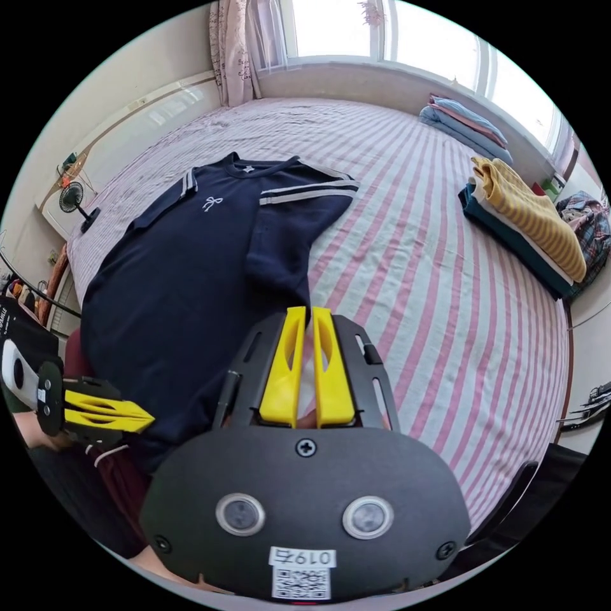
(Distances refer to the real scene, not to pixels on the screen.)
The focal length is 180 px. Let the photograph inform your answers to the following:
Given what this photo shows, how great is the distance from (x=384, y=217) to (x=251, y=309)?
0.30 metres

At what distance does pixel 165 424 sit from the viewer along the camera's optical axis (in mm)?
191

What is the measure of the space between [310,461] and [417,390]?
0.727 feet

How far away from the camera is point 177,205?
15.07 inches

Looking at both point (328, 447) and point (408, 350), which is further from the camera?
point (408, 350)

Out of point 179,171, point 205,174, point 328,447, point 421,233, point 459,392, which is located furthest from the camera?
point 179,171

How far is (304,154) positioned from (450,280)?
0.54 metres

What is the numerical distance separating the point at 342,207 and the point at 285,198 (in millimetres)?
118

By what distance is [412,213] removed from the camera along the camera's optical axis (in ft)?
1.03

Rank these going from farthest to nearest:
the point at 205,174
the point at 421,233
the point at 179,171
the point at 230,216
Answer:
the point at 179,171 > the point at 205,174 > the point at 230,216 > the point at 421,233

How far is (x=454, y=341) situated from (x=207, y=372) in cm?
37.1

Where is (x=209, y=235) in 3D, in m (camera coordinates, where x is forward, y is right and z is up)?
(0.321, -0.205, 0.156)

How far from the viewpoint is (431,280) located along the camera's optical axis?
255mm

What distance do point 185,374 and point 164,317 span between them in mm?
119

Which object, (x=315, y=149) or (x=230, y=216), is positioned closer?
(x=230, y=216)

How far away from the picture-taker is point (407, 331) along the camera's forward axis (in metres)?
0.23

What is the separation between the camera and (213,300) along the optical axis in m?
0.27

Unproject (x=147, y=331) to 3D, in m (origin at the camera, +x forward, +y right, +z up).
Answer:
(0.253, -0.301, -0.039)

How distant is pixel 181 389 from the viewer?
21.7 centimetres

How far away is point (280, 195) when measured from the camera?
328mm

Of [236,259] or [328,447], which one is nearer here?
[328,447]

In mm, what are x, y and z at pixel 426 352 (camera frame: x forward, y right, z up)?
(214, 167, -58)

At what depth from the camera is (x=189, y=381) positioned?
223mm
